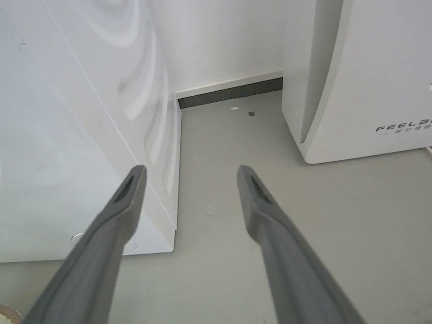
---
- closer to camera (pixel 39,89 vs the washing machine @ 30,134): pixel 39,89
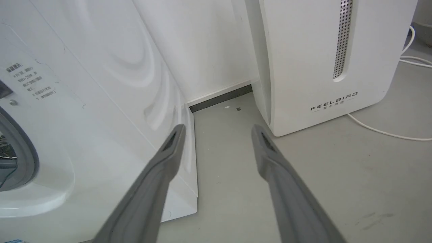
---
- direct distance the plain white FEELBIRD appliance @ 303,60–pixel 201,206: 0.492 m
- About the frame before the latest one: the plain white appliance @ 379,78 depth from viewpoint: 0.373 m
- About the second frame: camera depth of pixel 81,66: 0.231 m
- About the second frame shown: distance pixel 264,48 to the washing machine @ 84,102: 0.377 m
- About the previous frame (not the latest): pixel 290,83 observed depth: 0.536 m
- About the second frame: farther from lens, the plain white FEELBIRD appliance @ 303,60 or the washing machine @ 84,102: the plain white FEELBIRD appliance
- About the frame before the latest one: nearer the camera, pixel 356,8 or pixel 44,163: pixel 44,163
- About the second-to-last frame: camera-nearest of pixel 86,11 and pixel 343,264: pixel 86,11
